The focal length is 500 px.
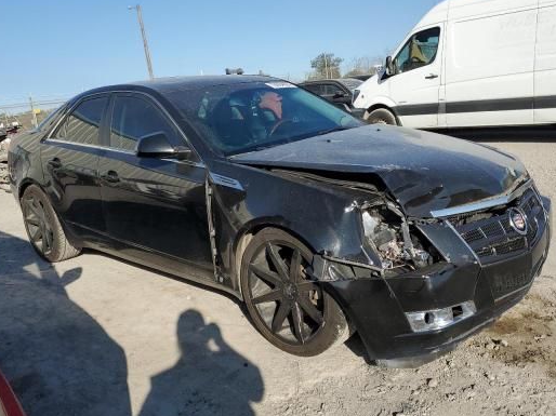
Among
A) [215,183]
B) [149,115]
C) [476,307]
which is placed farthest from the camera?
[149,115]

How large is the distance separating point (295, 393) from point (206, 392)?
0.49m

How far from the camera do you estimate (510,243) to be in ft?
8.19

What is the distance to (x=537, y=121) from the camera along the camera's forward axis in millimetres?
7978

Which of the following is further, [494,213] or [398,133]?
[398,133]

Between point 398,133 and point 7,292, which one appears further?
point 7,292

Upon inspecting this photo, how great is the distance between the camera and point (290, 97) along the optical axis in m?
4.13

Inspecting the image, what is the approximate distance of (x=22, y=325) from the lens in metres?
3.62

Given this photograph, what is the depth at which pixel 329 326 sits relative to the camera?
2642mm

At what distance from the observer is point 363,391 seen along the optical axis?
258 centimetres

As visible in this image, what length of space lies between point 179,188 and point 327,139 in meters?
1.05

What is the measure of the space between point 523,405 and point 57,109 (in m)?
4.64

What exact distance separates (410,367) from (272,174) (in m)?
1.28

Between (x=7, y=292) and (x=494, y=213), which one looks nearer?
(x=494, y=213)

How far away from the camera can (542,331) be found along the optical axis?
9.55 ft

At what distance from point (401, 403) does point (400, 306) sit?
0.53 metres

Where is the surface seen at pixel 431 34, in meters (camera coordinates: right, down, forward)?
(2.74, -3.12, 8.87)

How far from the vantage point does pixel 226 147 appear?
128 inches

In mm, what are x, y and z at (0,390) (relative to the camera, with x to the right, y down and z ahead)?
(-835, 550, 1492)

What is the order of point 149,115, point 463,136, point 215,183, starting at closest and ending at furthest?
point 215,183 → point 149,115 → point 463,136

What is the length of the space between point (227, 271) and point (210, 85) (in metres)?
1.60

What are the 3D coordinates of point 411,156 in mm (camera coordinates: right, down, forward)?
(762, -296, 2821)

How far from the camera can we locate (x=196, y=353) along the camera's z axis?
10.1 feet
